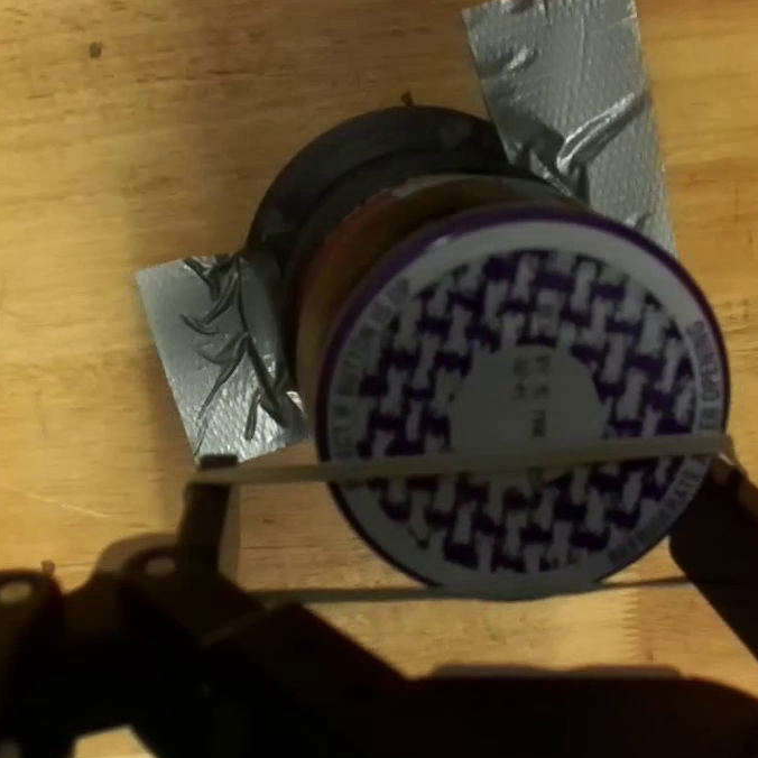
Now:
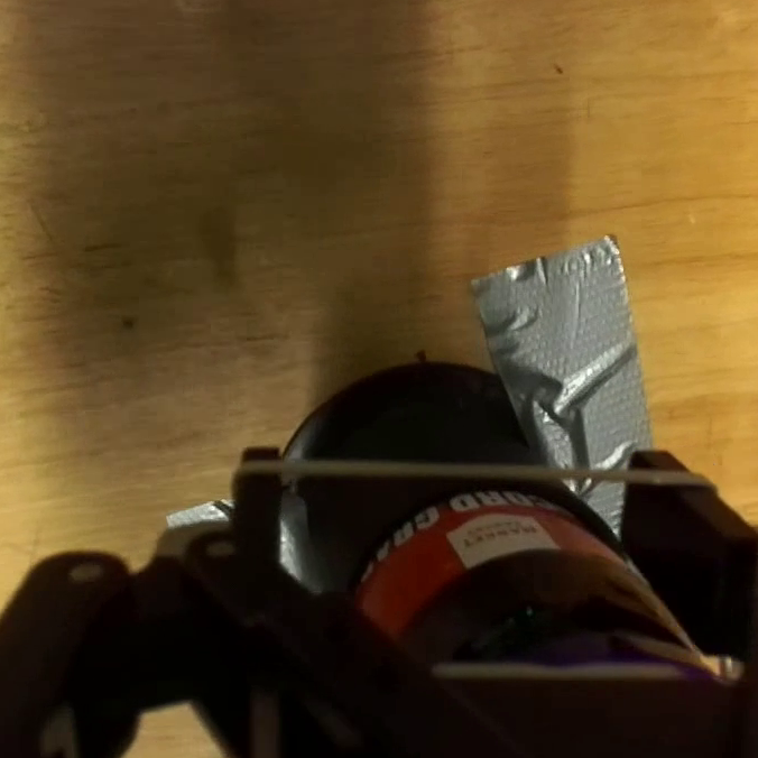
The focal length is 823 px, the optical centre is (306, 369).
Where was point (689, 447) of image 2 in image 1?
[712, 221]
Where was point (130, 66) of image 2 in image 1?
out of view
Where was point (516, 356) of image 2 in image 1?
[513, 101]
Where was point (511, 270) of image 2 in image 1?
[507, 0]
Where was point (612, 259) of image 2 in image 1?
out of view
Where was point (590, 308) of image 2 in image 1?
[596, 48]
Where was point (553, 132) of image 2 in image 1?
out of view
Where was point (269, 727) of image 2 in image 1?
on the gripper
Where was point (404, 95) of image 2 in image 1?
out of view
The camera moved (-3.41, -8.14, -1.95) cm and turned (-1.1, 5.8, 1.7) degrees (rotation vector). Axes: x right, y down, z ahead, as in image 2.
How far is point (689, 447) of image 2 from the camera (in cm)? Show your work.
In image 1: (712, 221)
Lens distortion: small
Without the rotation = (712, 221) rotated by (1.1, -5.8, -1.7) degrees = (610, 201)
Shift in y = 201 - 447 = -246 px
Pixels from centre = 201 - 369 = -168 px
Depth = (focal length × move down - pixels from centre × move ahead) / shift = (823 × (-8.14) - (-168) × (-1.95)) / (-246) = (-6699.22 - 327.6) / (-246) = -7026.82 / (-246) = 28.6 cm
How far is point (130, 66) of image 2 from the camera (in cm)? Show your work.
In image 1: out of view, so can't triangulate
Estimated depth ≈ 22.9 cm
